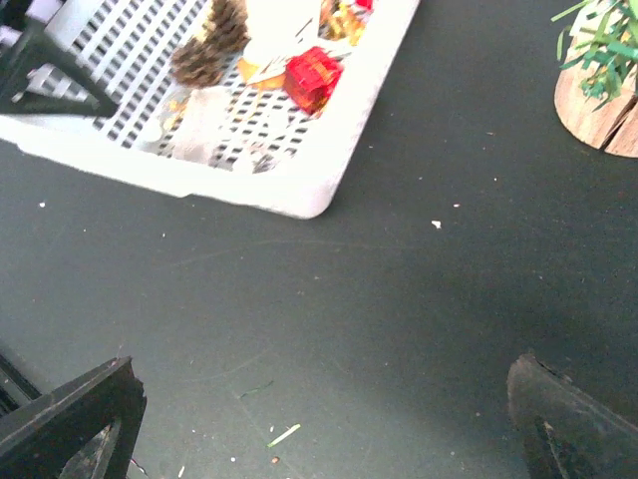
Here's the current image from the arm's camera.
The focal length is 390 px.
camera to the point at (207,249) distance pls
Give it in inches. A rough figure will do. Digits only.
12

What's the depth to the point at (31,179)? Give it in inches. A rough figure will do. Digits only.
16

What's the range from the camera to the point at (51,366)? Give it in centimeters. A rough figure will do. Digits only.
29

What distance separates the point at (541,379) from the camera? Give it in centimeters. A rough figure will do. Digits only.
8

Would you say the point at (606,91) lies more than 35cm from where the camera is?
No

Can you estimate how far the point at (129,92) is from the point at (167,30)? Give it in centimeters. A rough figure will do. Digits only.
7

